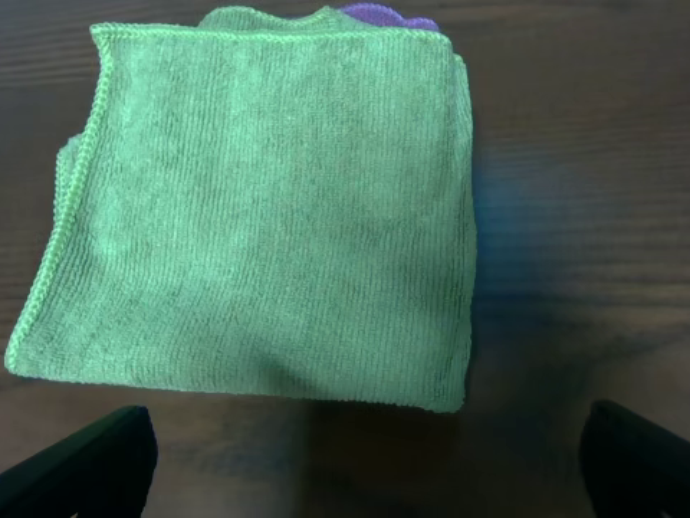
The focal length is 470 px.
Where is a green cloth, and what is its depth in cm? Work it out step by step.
Pixel: (260, 258)
Edge pixels: (56, 183), (471, 217)
Span in pixels = √((471 - 56)² + (217 - 183)²) = 416 px
Physical span ≈ 15.1 cm
Distance = focal length · physical span / span in pixels = 470 · 15.1 / 416 = 17.1 cm
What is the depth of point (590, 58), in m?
0.240
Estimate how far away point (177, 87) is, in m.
0.170
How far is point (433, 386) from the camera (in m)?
0.146
